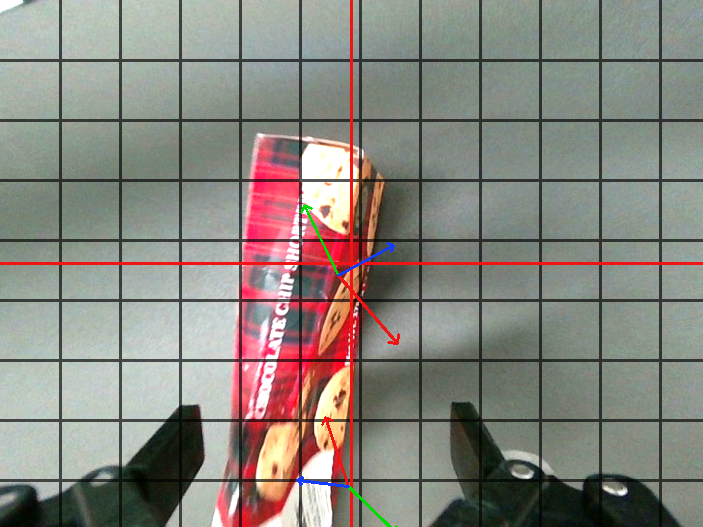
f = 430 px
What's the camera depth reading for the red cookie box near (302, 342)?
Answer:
Around 6.2 inches.
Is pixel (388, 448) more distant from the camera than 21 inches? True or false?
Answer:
False.
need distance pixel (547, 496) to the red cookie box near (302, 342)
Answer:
Around 3.6 inches.
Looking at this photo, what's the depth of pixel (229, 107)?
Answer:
Around 9.5 inches.
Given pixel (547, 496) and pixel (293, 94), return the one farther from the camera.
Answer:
Pixel (293, 94).
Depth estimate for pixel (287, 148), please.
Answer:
Around 5.8 inches.
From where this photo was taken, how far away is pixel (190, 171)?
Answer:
Around 9.6 inches.
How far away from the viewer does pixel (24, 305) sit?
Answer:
Around 10.0 inches.
